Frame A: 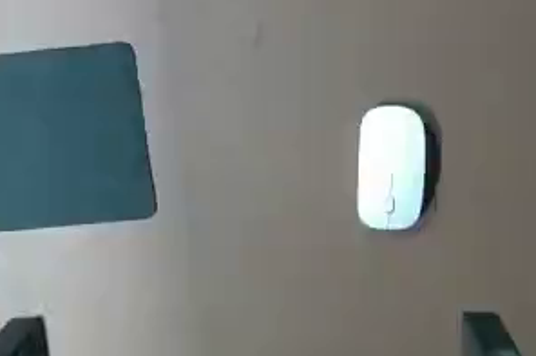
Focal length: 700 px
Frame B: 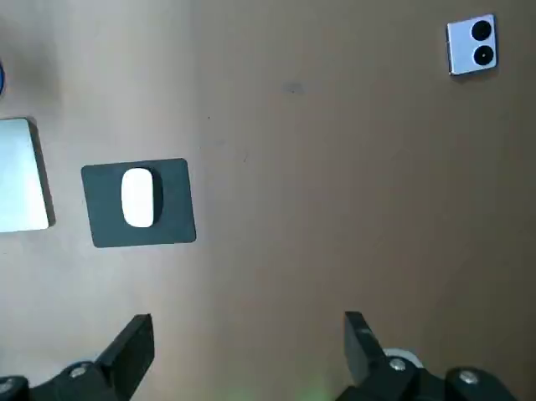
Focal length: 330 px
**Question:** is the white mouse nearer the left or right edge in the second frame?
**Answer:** Left

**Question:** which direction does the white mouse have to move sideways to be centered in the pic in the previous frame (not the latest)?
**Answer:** Left

